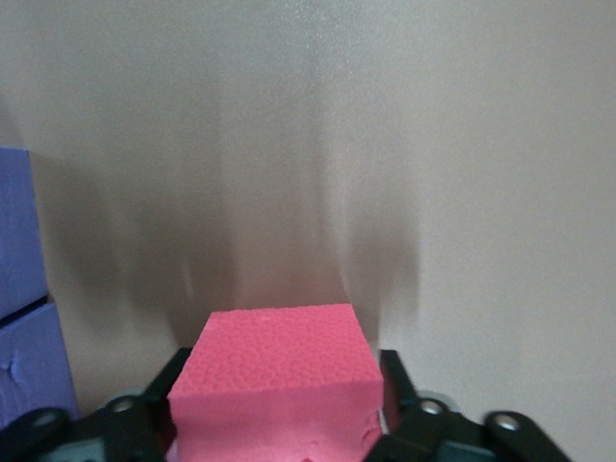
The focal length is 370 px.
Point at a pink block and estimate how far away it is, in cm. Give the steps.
Location: (279, 384)
Edge pixels: (175, 383), (382, 383)
Apparent span = 382 − 175 = 207 px
Real span ≈ 6.1 cm
Distance = focal length × real span ÷ apparent span = 370 × 6.1 ÷ 207 = 10.9 cm
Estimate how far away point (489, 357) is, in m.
0.169
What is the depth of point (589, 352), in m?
0.171
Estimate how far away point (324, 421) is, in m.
0.110
